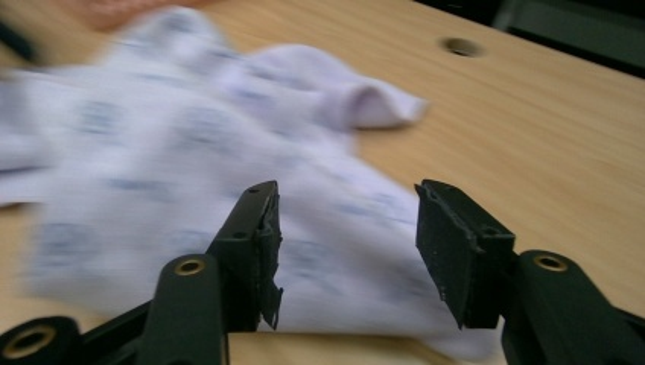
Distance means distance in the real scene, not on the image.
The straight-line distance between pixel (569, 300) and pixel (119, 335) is eight centimetres.
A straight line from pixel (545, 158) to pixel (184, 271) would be twenty-nine centimetres long.
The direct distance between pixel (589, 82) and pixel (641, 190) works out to sixteen centimetres.
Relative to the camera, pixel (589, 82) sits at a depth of thirty-six centimetres.
